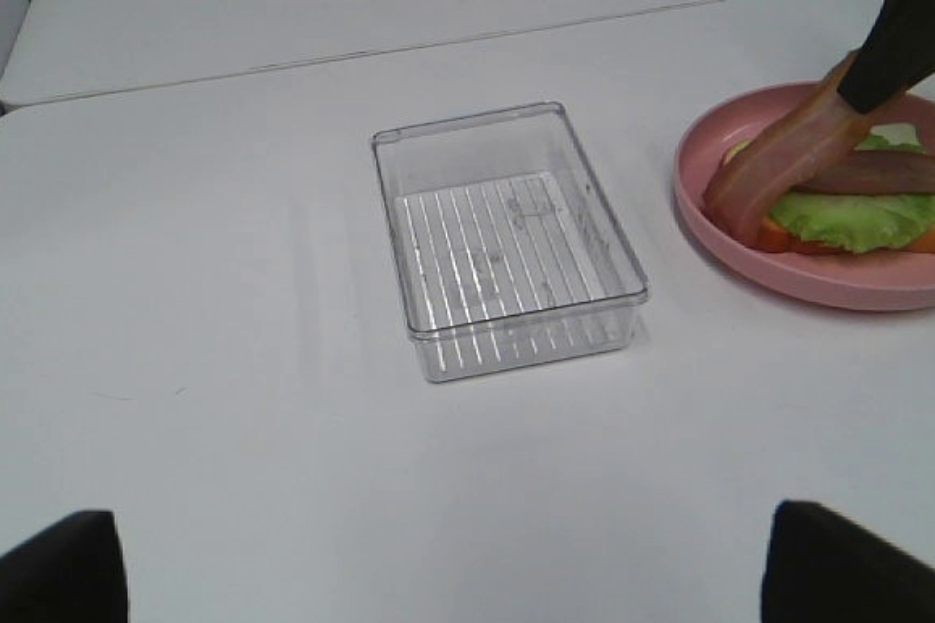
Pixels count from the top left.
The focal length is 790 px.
For alignment with the pink plate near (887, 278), the direction of travel is right.
The along-axis distance from the fingertips to the pink plate works out to 355 millimetres.
